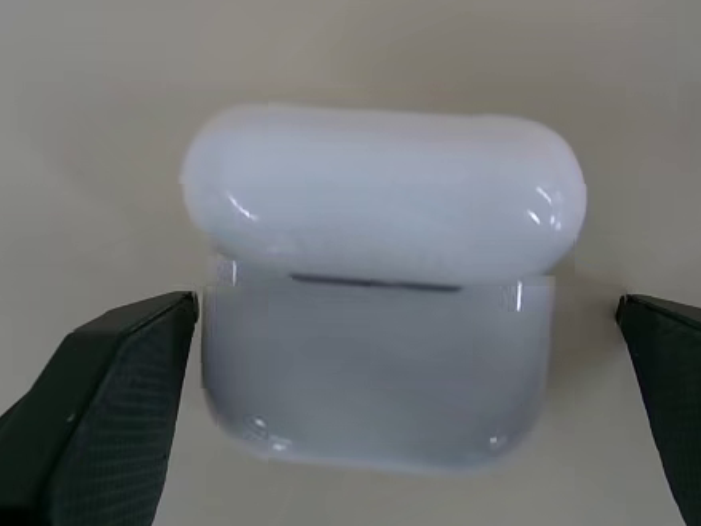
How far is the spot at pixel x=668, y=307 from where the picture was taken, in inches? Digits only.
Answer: 3.2
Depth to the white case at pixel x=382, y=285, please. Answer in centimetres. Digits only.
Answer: 8.3
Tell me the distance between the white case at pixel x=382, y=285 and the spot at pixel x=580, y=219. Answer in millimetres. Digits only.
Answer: 26
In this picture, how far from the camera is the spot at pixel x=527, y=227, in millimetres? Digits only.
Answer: 71
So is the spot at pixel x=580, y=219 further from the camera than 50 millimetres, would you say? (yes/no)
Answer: Yes.
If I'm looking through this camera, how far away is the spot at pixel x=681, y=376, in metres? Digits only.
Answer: 0.078
